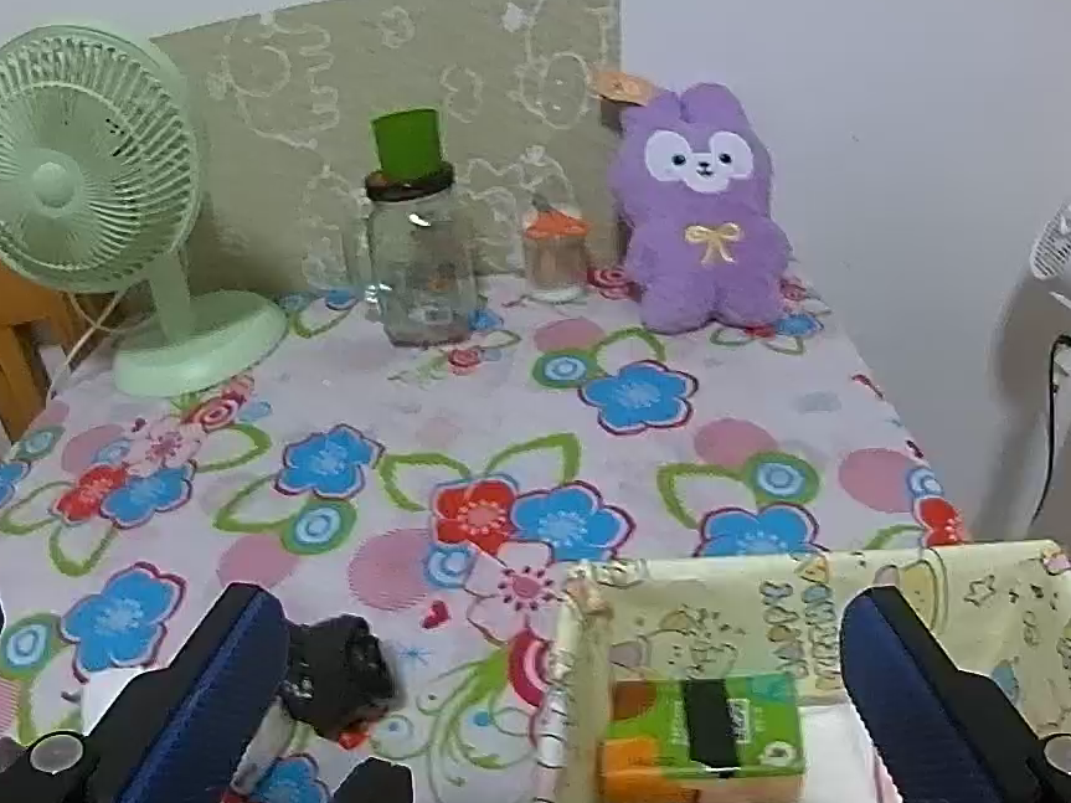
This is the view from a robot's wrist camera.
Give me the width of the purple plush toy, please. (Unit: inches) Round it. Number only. 5
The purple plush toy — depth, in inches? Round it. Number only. 23
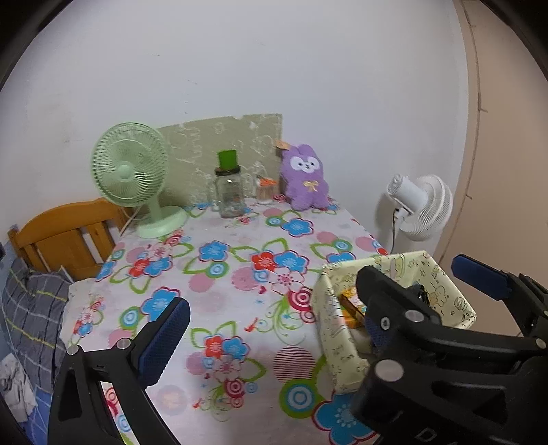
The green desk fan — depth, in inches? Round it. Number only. 14
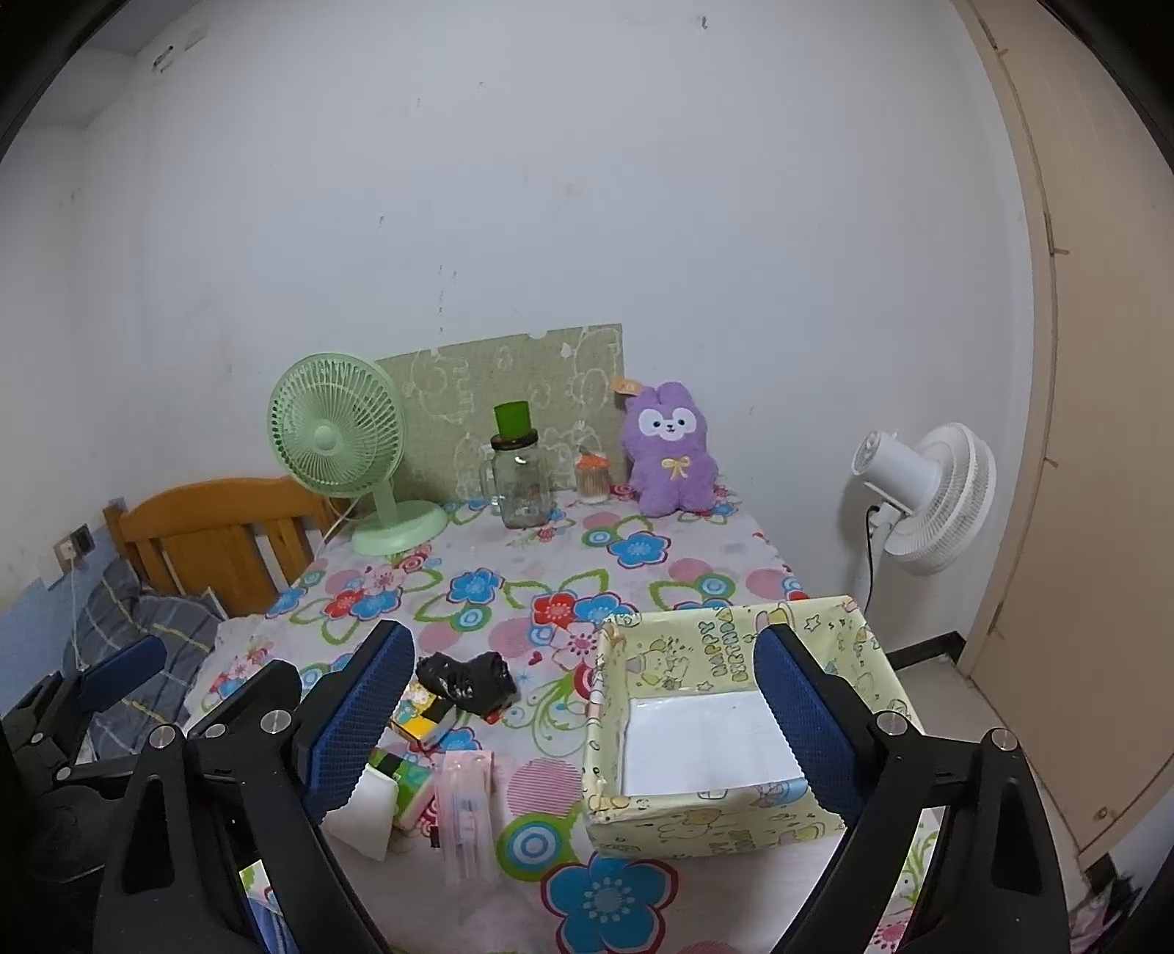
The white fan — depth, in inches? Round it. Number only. 24
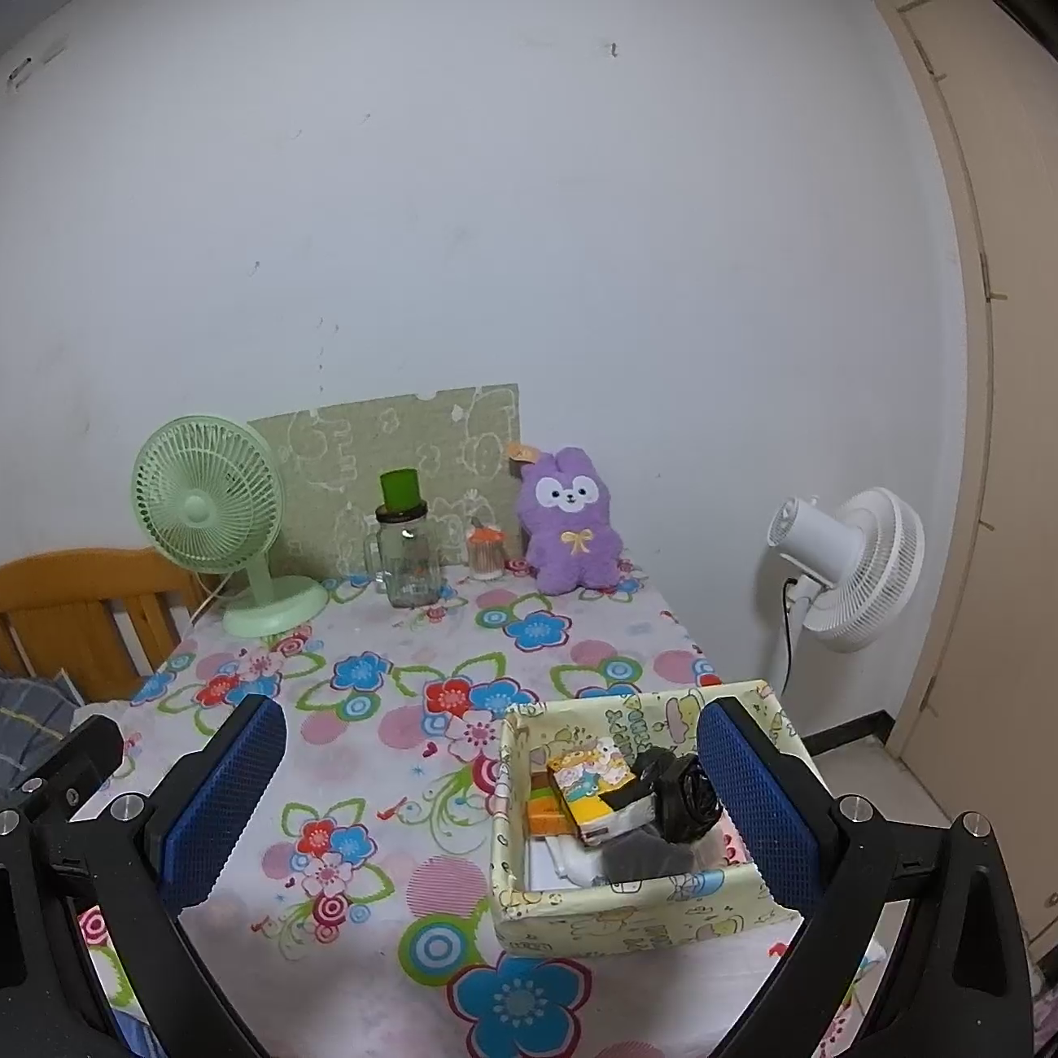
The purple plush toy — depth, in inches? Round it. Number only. 27
